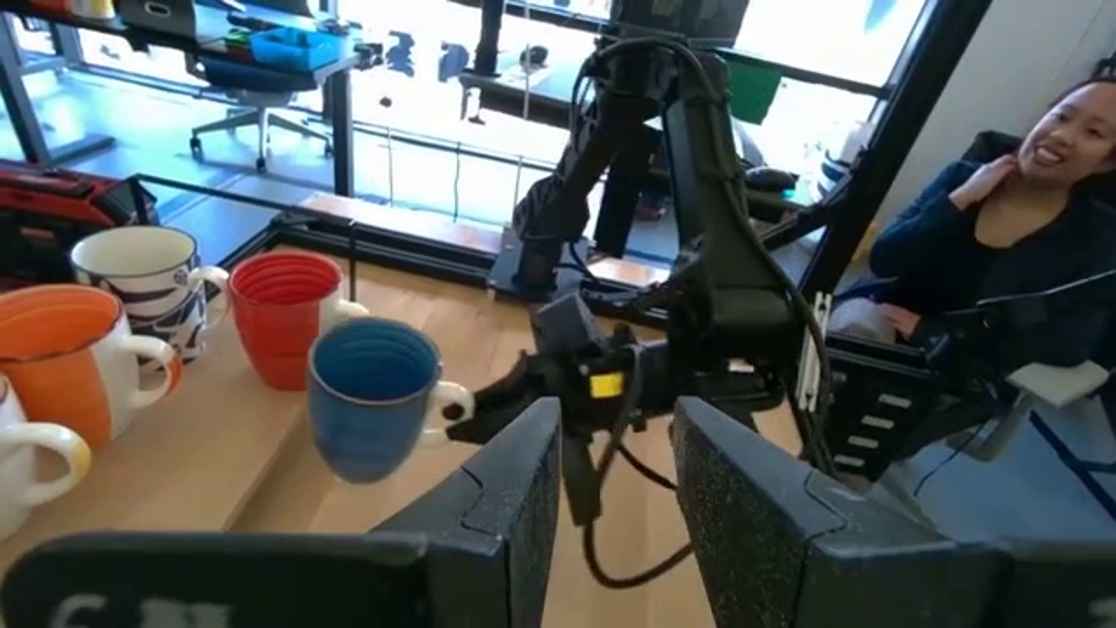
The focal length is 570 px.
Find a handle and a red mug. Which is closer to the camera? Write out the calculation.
Handle: at (145, 348), depth ~ 40.3 cm
Red mug: at (288, 304), depth ~ 45.1 cm
Compare the depths: 40.3 < 45.1
Closer: handle
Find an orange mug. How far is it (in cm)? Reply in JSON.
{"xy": [95, 381], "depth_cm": 38.3}
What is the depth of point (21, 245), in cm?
166.4
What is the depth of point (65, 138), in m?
2.666
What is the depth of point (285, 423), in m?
0.475
